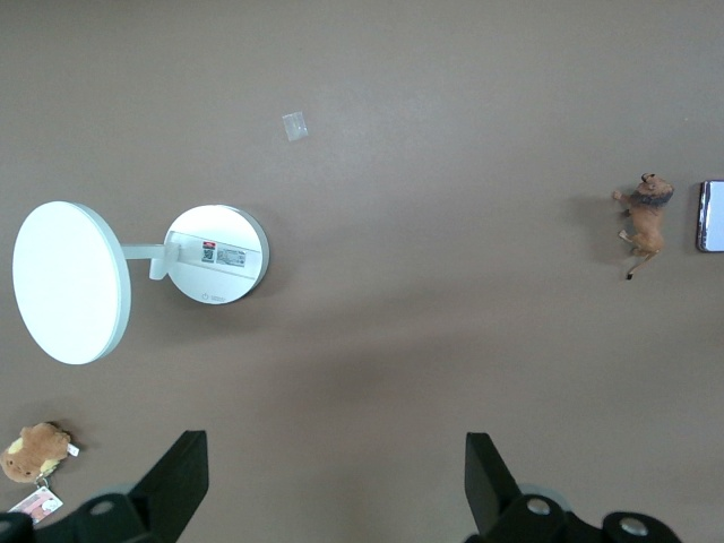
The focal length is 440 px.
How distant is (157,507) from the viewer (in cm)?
11.5

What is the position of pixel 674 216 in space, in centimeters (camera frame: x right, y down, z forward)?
(38.4, -7.4, 54.0)

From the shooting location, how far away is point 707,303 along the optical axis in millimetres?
556

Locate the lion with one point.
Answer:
(646, 215)

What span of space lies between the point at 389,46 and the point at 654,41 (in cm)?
30.8

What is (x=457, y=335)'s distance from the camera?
562 mm

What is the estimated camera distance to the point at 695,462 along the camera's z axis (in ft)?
1.929

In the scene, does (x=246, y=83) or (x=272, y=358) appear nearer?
(x=246, y=83)

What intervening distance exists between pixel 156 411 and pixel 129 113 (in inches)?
14.93

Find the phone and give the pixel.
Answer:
[710, 215]

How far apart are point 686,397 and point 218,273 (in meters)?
0.623

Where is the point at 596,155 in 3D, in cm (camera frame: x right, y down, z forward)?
(28.0, -14.6, 52.7)

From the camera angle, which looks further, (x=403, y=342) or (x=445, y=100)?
(x=403, y=342)

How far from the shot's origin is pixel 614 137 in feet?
1.719

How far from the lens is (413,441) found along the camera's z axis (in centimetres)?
58.6

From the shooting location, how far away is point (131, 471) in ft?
1.950

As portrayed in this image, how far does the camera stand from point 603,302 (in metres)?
0.556

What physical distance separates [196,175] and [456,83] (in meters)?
0.331
